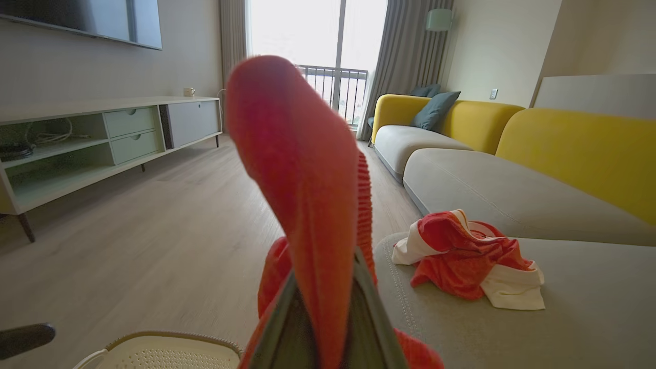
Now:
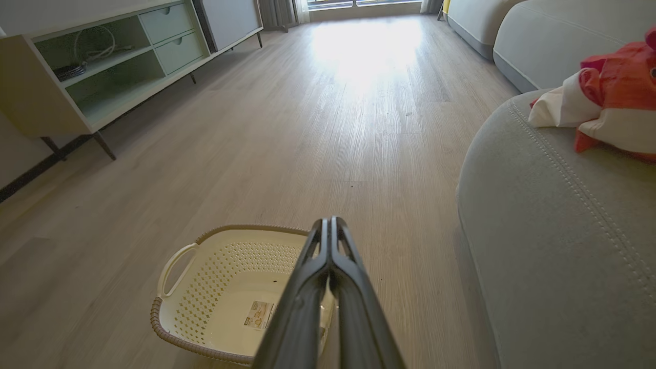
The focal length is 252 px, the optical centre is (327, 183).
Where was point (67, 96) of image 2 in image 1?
[4, 175]
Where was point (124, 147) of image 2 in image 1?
[49, 229]
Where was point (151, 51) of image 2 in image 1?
[107, 143]
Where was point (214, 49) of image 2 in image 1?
[170, 146]
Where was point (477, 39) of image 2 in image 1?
[393, 168]
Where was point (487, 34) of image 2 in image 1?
[399, 166]
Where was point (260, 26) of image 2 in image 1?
[219, 131]
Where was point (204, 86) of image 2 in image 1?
[151, 175]
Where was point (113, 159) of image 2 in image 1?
[31, 241]
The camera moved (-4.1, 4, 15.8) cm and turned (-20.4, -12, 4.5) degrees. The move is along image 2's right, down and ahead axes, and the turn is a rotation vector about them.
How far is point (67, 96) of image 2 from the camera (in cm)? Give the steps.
In image 1: (4, 175)
Lens distortion: too large to triangulate
Estimated depth ~ 89.1 cm
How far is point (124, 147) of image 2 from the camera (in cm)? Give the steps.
In image 1: (49, 229)
Lens distortion: too large to triangulate
Estimated depth ~ 120.2 cm
